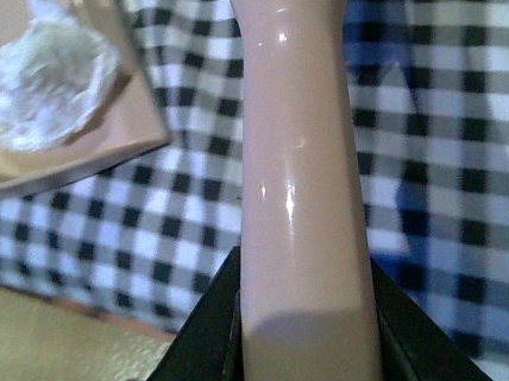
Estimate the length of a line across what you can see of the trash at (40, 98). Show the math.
Real span ≈ 6.9 cm
Endpoints: (15, 151), (79, 21)
Apparent span = sqrt((79 - 15)^2 + (151 - 21)^2) = 145 px
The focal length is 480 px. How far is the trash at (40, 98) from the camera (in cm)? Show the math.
Distance from the camera = focal length * real span / apparent span = 480 * 6.9 / 145 = 22.8 cm
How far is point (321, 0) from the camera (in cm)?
10.2
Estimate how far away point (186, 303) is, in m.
0.19
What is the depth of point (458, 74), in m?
0.19
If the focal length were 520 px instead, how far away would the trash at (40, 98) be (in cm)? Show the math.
Distance from the camera = focal length * real span / apparent span = 520 * 6.9 / 145 = 24.7 cm
